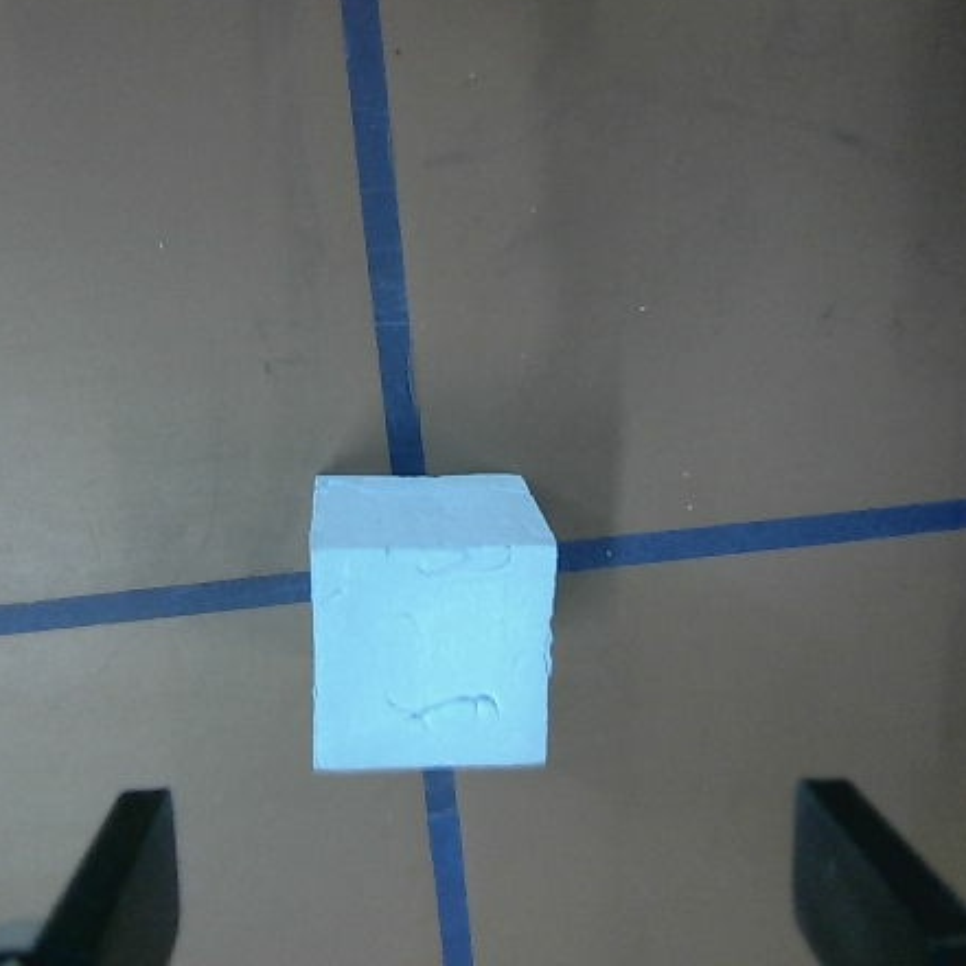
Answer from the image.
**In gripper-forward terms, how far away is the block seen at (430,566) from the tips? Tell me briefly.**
About 8.1cm.

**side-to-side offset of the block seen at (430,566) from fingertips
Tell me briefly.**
Probably 0.6cm to the left.

